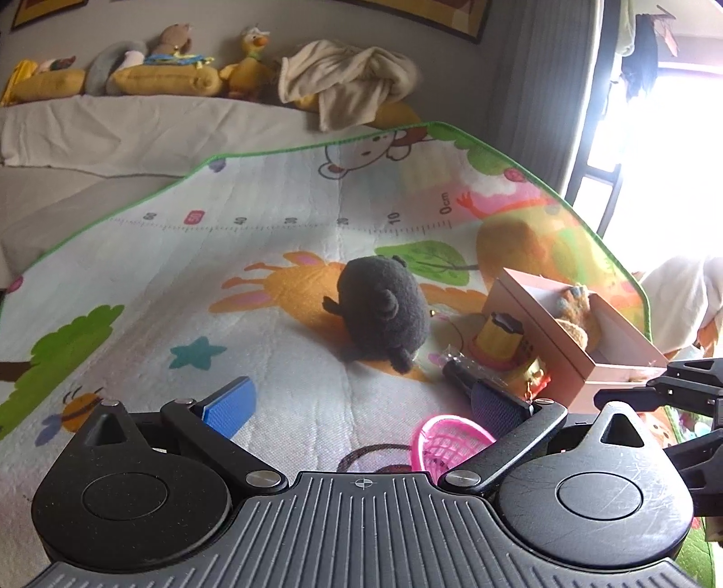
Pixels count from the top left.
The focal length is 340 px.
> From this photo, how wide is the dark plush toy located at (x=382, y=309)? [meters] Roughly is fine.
About 0.07 meters.
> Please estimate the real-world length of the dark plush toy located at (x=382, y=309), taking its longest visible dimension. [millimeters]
About 92 millimeters.
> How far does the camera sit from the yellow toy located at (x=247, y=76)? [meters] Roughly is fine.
About 0.94 meters.
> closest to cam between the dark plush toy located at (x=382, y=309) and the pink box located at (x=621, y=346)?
The dark plush toy.
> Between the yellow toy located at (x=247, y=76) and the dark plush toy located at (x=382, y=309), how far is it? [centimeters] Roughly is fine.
About 112 centimeters.
